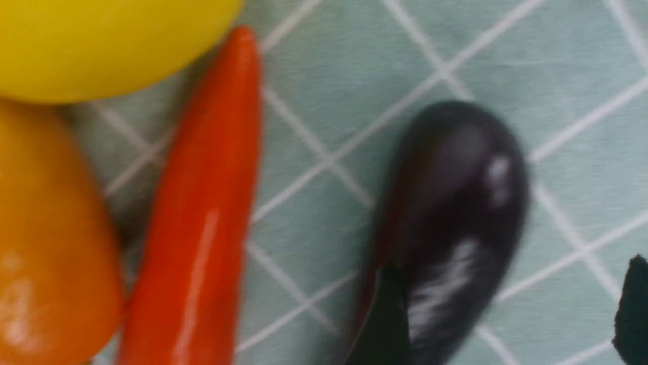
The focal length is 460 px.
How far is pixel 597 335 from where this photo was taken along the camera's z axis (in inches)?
6.95

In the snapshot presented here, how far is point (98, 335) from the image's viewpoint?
0.145m

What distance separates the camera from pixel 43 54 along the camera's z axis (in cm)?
9.7

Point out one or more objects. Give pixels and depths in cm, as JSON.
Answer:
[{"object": "eggplant", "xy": [455, 202], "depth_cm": 12.4}]

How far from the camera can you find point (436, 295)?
13.3 cm

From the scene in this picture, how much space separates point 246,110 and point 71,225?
0.196 feet

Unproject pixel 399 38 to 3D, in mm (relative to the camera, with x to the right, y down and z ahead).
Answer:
(20, -47, 142)

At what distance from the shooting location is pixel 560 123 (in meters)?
0.148

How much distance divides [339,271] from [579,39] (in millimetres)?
112

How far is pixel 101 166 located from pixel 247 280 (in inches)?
2.74

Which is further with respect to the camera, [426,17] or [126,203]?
[126,203]

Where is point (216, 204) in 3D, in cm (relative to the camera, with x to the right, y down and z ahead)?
(-3.7, 0.4, 14.4)

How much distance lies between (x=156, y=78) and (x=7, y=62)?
30mm

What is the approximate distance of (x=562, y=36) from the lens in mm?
137

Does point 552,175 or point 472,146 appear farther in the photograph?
point 552,175

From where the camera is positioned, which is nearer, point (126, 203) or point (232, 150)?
point (232, 150)

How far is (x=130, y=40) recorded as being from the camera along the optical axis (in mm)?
98

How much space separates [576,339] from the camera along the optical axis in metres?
0.178
